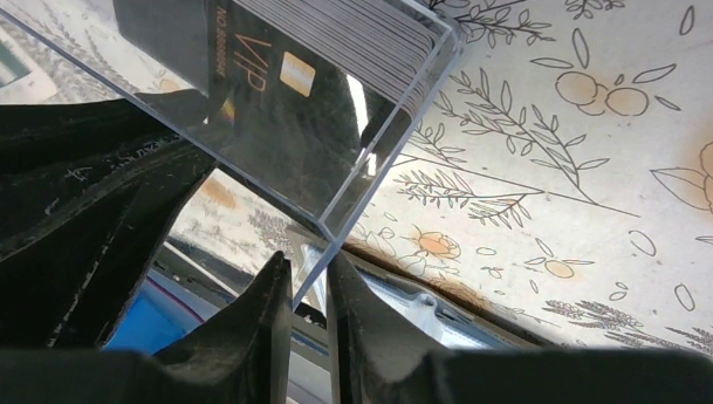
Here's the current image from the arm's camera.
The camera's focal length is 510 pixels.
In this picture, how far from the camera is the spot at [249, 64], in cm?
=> 12.6
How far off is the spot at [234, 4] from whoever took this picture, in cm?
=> 11.3
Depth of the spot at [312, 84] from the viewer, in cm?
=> 11.9
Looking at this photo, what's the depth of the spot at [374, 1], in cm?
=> 11.8
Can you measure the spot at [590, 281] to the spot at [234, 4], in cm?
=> 13.9
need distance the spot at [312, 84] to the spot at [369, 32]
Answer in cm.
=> 1.8
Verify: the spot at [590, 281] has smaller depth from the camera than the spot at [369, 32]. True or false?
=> false
